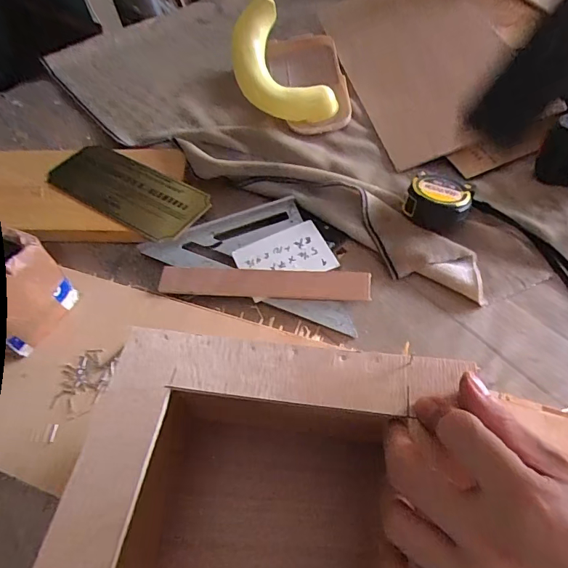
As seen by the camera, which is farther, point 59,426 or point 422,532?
point 59,426

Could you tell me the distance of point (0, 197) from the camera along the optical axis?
572mm

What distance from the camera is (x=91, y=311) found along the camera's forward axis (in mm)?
459

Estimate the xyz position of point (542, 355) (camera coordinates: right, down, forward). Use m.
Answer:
(0.227, 0.063, 0.392)

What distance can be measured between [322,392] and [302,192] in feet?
1.018

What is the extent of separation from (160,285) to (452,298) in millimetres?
295

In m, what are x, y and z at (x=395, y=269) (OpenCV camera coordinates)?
(0.113, -0.014, 0.455)

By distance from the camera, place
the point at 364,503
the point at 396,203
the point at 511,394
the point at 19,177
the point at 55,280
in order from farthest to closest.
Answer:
1. the point at 19,177
2. the point at 396,203
3. the point at 55,280
4. the point at 511,394
5. the point at 364,503

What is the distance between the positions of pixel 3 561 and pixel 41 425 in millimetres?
100

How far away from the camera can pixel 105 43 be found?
78.9 centimetres

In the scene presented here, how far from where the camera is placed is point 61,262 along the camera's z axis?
50.3 cm

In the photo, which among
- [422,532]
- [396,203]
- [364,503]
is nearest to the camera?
[422,532]

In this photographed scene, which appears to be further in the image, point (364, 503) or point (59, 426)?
point (59, 426)

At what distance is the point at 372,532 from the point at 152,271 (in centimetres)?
32.5

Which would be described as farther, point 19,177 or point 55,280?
point 19,177

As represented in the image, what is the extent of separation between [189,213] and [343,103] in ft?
0.935

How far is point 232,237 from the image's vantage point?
499 mm

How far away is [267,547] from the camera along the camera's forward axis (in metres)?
0.314

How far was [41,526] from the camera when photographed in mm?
344

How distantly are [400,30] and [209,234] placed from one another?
0.633 m

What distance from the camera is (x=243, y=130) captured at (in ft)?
1.952

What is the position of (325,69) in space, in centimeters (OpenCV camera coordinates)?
(6.7, -35.2, 73.5)

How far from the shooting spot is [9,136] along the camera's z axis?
2.234 feet
